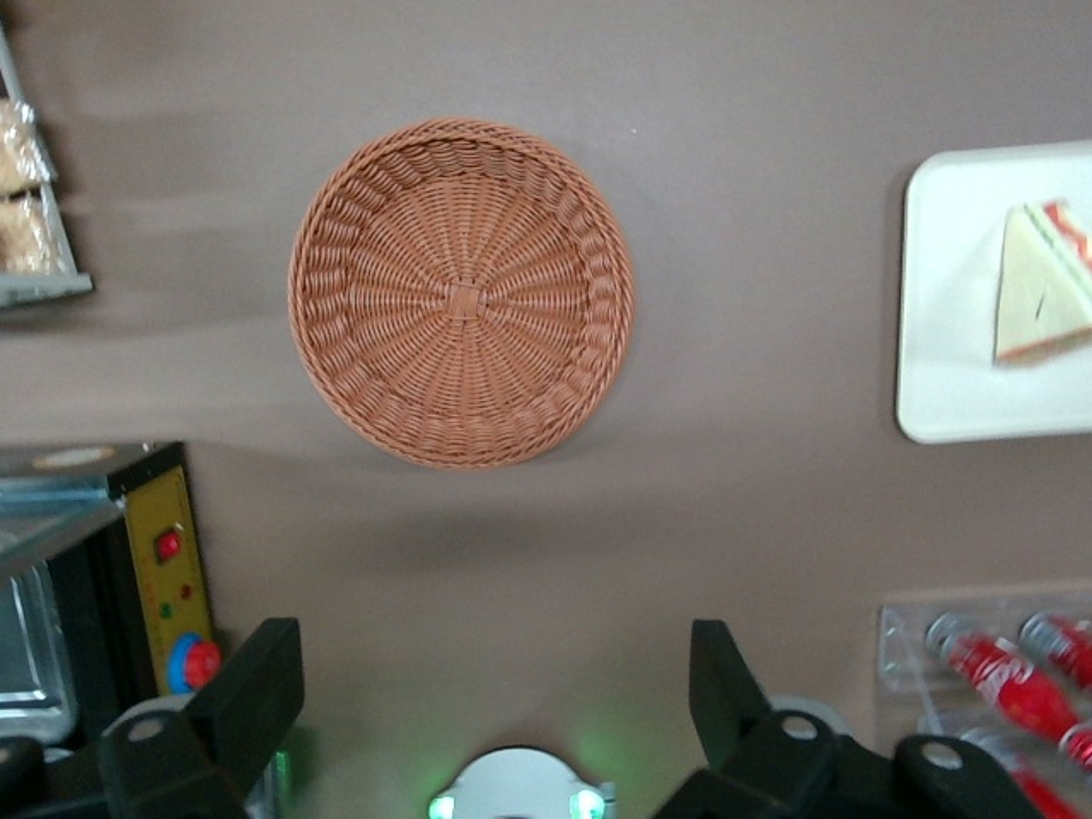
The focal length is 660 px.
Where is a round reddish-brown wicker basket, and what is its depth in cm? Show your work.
Pixel: (461, 282)
Edges: (461, 120), (461, 468)
Apparent size = 468 - 120 = 348 px
Actual size ≈ 29.1 cm
Distance from the camera = focal length * actual size / apparent size = 660 * 29.1 / 348 = 55.2 cm
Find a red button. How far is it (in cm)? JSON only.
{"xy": [202, 661], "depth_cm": 61.1}
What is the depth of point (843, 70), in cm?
57.9
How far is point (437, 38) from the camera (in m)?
0.567
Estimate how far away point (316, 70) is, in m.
0.570
